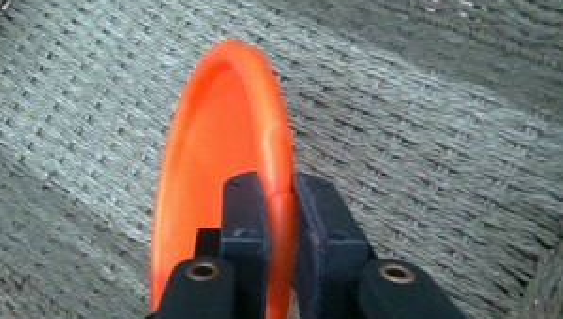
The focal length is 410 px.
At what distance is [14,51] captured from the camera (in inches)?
10.94

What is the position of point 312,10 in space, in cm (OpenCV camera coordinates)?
(1.8, -9.0, 25.6)

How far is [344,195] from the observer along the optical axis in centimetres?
22.3

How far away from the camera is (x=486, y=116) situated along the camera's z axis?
0.225 m

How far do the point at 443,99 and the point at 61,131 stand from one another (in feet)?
0.759

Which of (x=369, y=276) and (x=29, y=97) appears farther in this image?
(x=29, y=97)

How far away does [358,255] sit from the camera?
76 mm

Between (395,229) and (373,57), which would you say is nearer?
(395,229)

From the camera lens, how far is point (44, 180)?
0.247 m

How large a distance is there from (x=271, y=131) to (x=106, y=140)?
185 millimetres

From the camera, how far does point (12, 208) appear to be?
24.4cm

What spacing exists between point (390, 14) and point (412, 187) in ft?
0.338

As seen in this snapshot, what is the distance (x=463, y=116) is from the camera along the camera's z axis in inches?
8.97

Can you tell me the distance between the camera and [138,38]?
268 millimetres

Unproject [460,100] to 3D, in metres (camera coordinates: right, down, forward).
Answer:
(0.093, -0.031, 0.229)

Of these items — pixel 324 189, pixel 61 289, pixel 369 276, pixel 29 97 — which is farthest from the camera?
pixel 29 97

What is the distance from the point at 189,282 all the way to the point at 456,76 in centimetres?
20.9

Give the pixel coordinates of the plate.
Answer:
(221,138)
